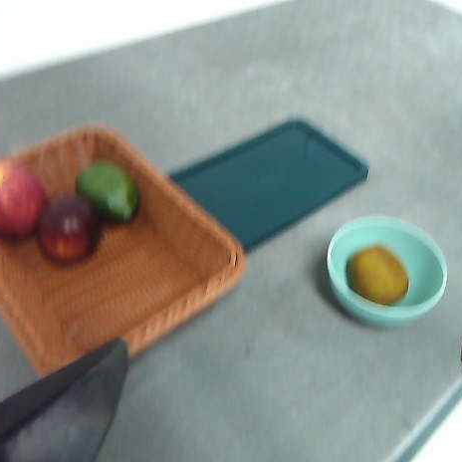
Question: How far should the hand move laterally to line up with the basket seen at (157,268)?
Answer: 15.0 cm to the left

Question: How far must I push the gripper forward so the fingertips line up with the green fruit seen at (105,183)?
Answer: 37.1 cm

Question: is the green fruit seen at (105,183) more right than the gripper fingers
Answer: no

